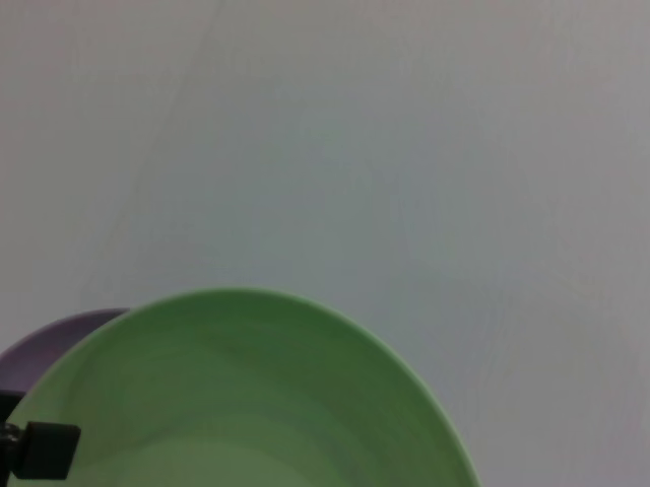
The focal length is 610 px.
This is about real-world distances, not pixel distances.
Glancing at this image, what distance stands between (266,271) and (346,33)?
0.24 meters

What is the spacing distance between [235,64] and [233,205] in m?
0.14

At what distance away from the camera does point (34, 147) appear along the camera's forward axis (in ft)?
1.93

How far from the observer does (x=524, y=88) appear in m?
0.57

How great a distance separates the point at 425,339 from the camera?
0.55 m

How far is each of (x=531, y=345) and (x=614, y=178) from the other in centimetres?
16.8

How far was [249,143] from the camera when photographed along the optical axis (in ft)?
1.91

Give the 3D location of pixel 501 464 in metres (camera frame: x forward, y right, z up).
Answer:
(0.521, 0.142, -0.185)

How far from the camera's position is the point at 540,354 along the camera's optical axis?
0.54 meters

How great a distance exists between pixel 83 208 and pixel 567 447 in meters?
0.48

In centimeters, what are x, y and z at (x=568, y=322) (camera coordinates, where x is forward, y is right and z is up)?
(53.8, 20.5, -6.7)

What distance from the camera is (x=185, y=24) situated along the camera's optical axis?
605mm

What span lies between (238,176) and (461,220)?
0.692 ft

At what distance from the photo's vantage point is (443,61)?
1.915ft

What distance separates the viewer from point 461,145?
22.44 inches

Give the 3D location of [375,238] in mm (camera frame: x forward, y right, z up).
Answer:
(561, 40, 6)

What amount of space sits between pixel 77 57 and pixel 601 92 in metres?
0.50

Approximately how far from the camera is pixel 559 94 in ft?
1.87
